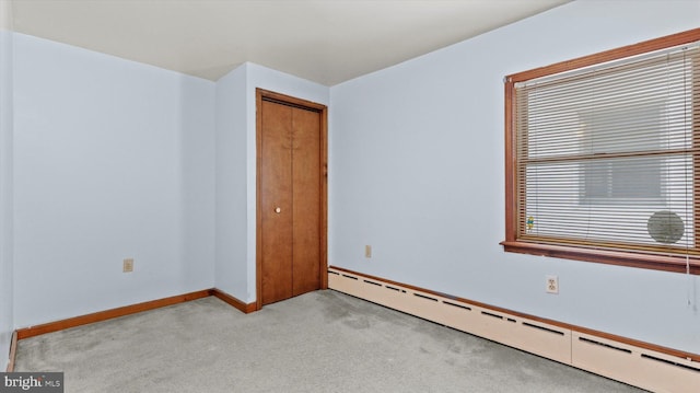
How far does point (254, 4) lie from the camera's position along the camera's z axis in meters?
2.18

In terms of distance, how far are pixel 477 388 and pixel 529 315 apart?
704mm

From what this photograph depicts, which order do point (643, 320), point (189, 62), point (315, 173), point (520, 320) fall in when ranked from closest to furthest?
1. point (643, 320)
2. point (520, 320)
3. point (189, 62)
4. point (315, 173)

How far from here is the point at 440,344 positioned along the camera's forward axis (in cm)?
242

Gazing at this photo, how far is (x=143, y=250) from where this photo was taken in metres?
3.16

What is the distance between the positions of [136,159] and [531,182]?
3.38 meters

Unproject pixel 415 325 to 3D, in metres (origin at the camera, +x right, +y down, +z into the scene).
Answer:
(0.54, 1.07, 2.77)

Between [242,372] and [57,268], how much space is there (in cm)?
189

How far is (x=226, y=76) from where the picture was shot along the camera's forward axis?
3.45 meters

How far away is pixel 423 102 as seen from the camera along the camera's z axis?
116 inches

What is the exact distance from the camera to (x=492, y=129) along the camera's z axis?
249 cm

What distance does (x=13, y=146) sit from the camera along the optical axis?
98.1 inches

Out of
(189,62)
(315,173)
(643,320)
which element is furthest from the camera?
(315,173)

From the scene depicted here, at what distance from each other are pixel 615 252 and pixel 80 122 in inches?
160

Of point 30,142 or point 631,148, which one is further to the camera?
point 30,142

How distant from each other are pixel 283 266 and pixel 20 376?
2000mm

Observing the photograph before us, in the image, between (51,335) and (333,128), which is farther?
(333,128)

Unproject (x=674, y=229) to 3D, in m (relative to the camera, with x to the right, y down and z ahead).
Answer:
(1.78, 0.18, 1.82)

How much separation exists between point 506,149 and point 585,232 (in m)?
0.74

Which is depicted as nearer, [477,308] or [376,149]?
[477,308]

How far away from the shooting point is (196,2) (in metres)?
2.15

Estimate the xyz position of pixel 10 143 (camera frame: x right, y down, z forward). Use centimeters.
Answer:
(-232, -36, 227)

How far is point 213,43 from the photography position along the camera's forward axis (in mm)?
2719
